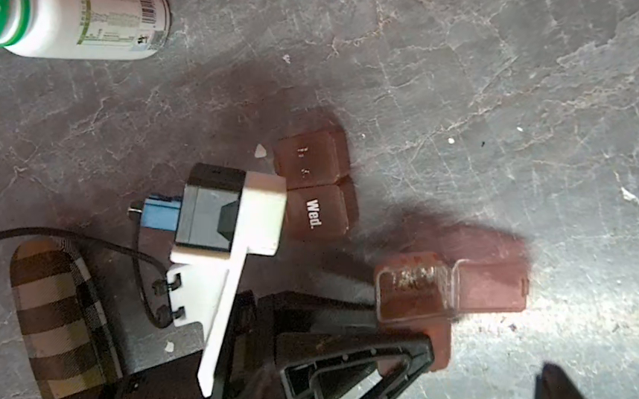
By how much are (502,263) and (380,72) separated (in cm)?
12.3

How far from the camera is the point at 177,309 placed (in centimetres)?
25.2

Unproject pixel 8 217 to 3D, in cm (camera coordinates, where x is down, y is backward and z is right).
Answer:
(0.8, -45.8, -24.2)

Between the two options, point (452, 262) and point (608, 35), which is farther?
point (452, 262)

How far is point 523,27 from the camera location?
243 millimetres

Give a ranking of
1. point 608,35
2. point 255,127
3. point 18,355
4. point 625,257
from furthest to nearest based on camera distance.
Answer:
point 18,355, point 255,127, point 625,257, point 608,35

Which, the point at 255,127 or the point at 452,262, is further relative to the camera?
the point at 255,127

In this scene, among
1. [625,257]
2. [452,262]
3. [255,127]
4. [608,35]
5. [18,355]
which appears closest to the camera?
[608,35]

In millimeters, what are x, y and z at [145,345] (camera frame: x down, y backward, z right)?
(95, -416, -122)

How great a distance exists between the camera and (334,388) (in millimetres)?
267

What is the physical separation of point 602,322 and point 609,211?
0.06m

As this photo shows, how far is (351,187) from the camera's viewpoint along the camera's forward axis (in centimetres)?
30.3

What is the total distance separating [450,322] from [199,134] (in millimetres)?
198

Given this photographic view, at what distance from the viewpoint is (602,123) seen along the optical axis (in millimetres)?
236

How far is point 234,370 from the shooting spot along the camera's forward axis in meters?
0.26

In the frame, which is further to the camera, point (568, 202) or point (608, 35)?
point (568, 202)

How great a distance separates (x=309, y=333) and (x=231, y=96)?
14.7 cm

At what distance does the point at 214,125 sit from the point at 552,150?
0.707ft

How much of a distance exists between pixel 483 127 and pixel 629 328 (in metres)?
0.12

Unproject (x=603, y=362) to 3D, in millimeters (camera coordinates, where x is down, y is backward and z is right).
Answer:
(82, -264, 153)

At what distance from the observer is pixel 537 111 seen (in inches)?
9.82

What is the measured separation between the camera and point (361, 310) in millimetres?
294

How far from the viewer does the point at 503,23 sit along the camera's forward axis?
247mm
